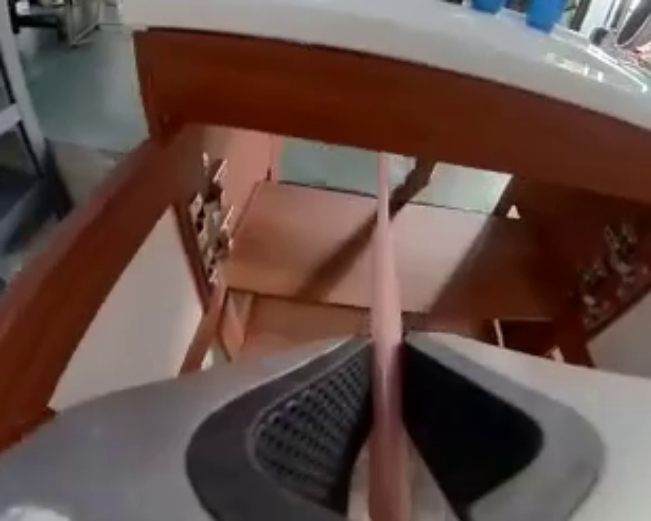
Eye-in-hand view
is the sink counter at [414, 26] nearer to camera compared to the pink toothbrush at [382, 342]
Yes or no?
No.
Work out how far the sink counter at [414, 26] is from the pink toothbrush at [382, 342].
Approx. 0.178 m.
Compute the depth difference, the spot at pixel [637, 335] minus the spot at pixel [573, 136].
Approx. 0.104 m.
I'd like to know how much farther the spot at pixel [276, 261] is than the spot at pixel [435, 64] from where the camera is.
Approx. 0.305 m.
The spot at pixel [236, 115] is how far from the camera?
Approx. 0.219 m.
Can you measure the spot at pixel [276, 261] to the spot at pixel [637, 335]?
Approx. 0.491 m.
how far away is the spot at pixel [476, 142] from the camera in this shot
Approx. 0.207 m.
